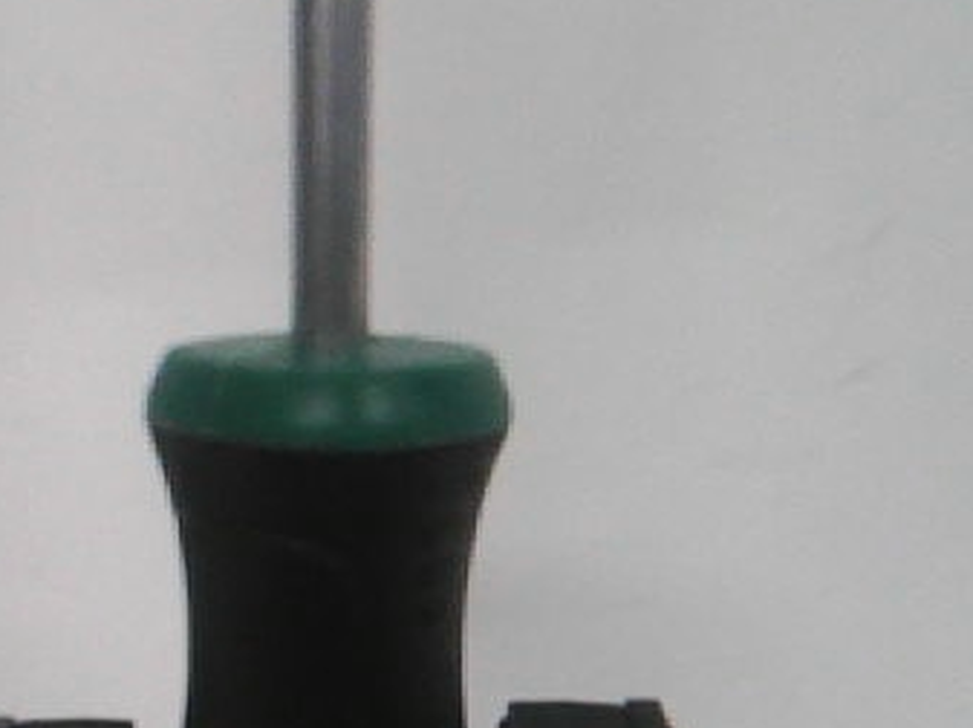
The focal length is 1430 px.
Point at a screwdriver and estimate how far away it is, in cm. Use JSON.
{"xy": [330, 446], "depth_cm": 9.0}
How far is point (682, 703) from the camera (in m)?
0.231
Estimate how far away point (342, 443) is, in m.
0.089
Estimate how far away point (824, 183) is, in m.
0.225
